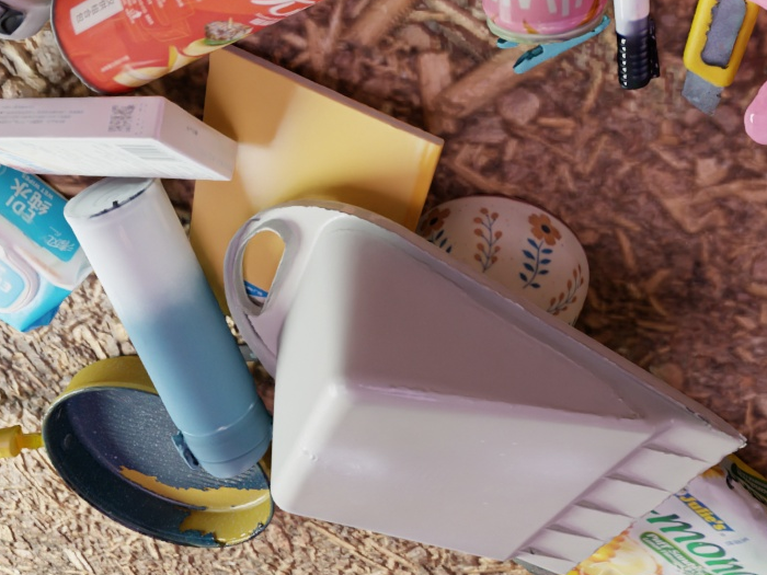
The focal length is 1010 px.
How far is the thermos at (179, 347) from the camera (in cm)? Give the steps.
Opposite edges: (103, 180), (251, 467)
Physical span across the line of sight ≈ 21.4 cm
Apparent span = √((251 - 103)² + (467 - 180)²) = 323 px
Distance = focal length · physical span / apparent span = 1010 · 21.4 / 323 = 66.9 cm
